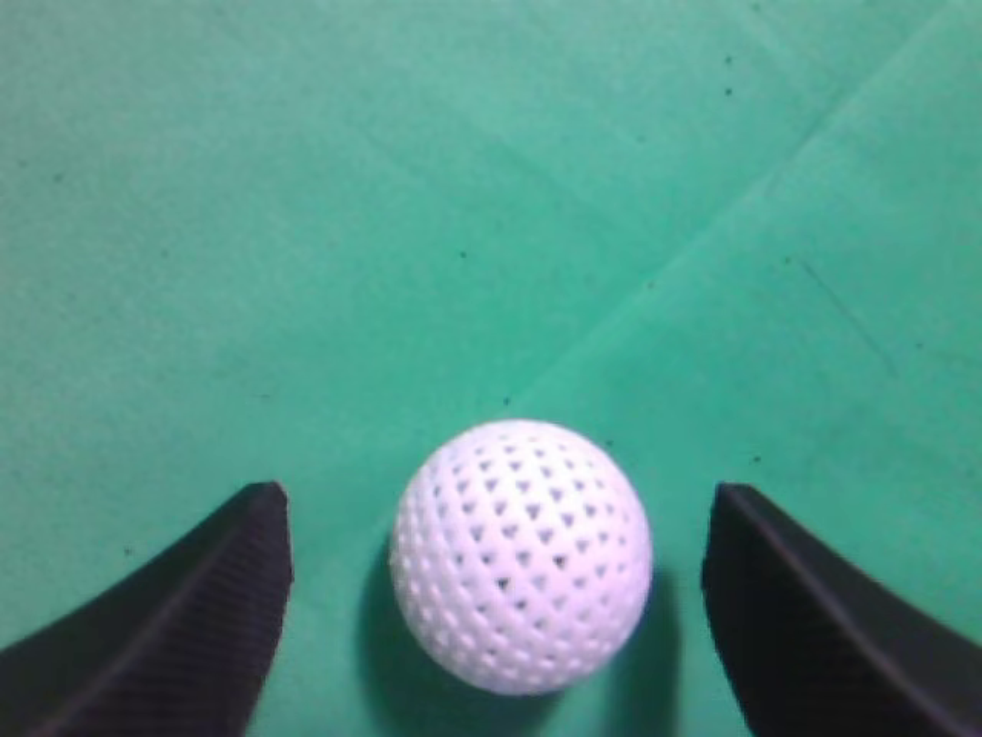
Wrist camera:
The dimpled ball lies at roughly 9.6 cm from the camera.
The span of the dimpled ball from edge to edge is 3.6 cm.
